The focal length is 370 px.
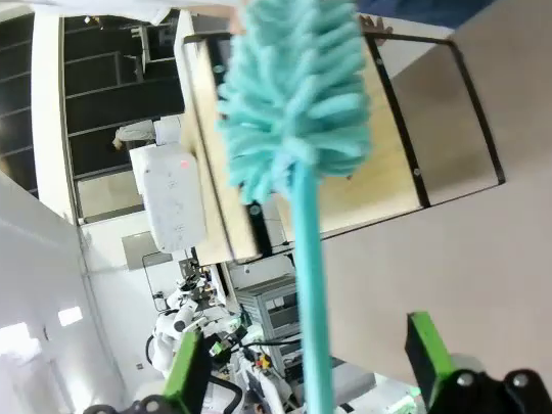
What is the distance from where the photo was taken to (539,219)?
37.4 cm

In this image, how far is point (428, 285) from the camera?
599 millimetres

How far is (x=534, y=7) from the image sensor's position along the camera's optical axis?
0.303m

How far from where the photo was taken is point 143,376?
551.3cm

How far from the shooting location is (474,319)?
506mm

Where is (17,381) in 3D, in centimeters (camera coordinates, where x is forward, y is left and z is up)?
(205.7, 195.4, -127.7)

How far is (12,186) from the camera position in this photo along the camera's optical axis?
304.0 cm

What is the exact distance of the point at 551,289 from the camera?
1.204 ft

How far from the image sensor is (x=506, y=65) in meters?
0.367

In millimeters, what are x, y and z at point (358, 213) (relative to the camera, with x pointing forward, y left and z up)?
(470, -107, -8)

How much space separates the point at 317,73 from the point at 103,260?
626.6 cm

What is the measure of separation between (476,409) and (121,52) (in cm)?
712.1

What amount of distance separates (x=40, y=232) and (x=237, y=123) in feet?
14.678

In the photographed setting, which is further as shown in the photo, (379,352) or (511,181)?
(379,352)

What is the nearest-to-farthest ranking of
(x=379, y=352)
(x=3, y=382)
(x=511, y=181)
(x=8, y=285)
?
(x=511, y=181) → (x=379, y=352) → (x=3, y=382) → (x=8, y=285)

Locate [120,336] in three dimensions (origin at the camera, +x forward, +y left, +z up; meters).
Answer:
(5.505, 2.613, -2.128)

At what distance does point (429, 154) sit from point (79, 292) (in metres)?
5.404

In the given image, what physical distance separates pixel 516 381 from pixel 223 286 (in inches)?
91.25

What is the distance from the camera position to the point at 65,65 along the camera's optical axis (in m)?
5.560

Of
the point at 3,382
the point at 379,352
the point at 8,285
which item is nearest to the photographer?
the point at 379,352

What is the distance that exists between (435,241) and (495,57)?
0.308 meters

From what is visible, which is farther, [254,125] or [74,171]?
[74,171]

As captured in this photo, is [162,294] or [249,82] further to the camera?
[162,294]
